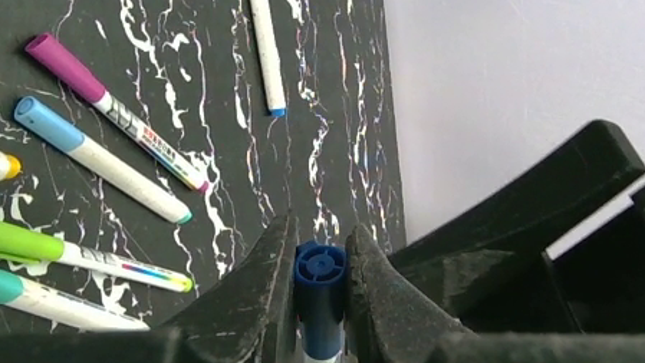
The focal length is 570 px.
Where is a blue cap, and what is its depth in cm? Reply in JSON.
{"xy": [30, 112], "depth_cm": 24.1}
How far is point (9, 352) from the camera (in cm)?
3.3
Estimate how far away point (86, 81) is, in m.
0.268
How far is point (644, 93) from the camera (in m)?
0.651
